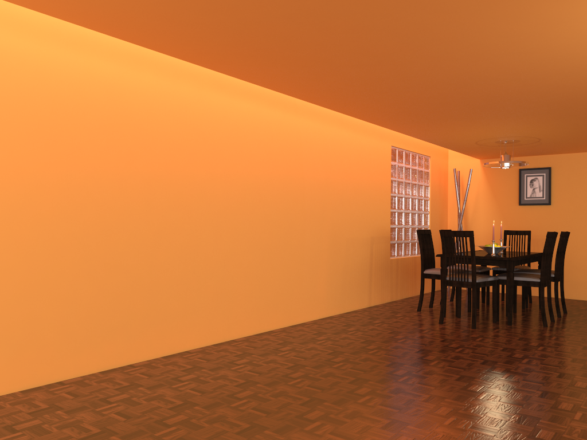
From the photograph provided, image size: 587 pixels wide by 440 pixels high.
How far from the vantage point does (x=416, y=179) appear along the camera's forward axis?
6.14 m

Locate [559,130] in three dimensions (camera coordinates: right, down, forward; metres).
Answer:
(2.41, -0.81, 4.61)

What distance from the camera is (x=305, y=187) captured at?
14.2 feet

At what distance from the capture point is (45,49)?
2583 mm

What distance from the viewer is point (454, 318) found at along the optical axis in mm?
4621

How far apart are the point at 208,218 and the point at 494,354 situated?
6.86 ft

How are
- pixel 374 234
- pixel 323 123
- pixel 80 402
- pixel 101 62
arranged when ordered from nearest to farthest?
pixel 80 402
pixel 101 62
pixel 323 123
pixel 374 234

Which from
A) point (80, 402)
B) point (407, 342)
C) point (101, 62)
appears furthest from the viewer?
point (407, 342)

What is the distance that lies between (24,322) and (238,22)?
177 cm

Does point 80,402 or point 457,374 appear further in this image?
point 457,374

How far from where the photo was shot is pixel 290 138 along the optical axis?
4.17 m

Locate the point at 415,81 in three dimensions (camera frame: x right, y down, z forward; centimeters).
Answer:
(74, -84, 309)

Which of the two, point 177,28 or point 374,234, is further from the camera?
point 374,234

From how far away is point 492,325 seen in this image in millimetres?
4318

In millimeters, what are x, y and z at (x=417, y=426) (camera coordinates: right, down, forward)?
(515, 858, 2111)

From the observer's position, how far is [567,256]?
599cm

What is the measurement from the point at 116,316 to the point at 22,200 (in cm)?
83

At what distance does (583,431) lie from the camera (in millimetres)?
2077

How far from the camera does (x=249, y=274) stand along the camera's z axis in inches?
149

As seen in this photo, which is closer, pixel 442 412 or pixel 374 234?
pixel 442 412

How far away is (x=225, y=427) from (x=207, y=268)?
1505 millimetres

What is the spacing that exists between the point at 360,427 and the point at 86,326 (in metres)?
1.58

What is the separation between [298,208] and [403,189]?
2021 millimetres
